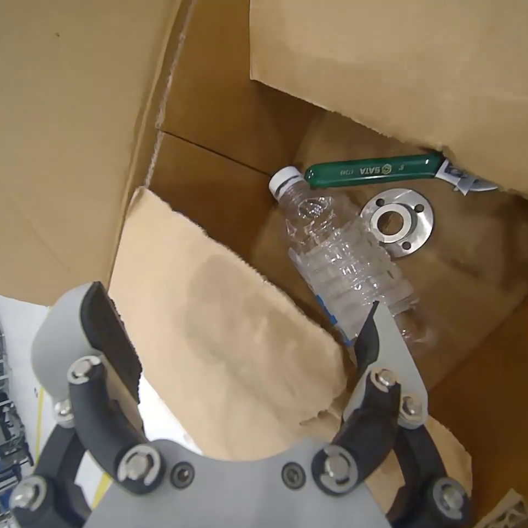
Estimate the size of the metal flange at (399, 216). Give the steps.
Physical span ≈ 5.6 cm
Edges: (380, 192), (422, 245)
Span in the image = √((422 − 380)² + (245 − 192)²) = 68 px
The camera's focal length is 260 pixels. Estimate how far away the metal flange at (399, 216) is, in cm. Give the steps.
Depth = focal length × physical span ÷ span in the image = 260 × 5.6 ÷ 68 = 21.4 cm
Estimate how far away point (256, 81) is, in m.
0.194
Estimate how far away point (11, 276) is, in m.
0.189
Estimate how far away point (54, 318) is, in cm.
9.0
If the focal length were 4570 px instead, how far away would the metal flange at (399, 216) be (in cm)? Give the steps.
Depth = focal length × physical span ÷ span in the image = 4570 × 5.6 ÷ 68 = 376.4 cm
